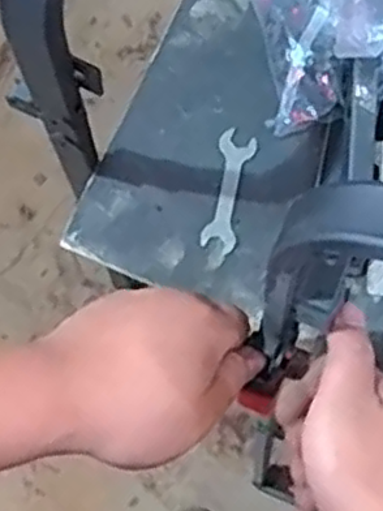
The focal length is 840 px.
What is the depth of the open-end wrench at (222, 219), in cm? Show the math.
Edge pixels: (238, 145), (209, 268)
Actual size parallel to the image plane ≈ 9.8 cm
Apparent size = √((238 - 209)² + (268 - 145)²) = 126 px
Distance from the camera = focal length × actual size / apparent size = 840 × 9.8 / 126 = 65.3 cm
